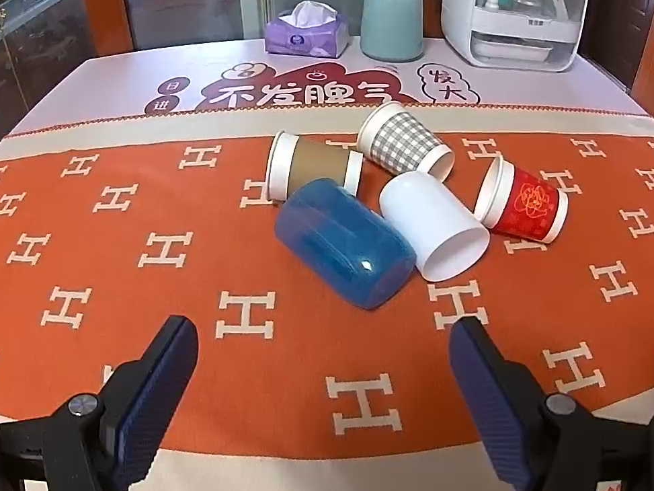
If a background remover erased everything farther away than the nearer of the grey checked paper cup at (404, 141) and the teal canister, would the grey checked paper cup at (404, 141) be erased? no
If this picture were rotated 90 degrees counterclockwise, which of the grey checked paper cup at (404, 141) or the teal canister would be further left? the teal canister
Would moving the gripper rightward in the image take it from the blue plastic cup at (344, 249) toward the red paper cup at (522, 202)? yes
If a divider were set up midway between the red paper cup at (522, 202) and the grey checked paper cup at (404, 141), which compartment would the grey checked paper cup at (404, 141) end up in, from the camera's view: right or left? left
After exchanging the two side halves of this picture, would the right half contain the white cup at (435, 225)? no
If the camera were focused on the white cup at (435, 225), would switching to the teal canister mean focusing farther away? yes
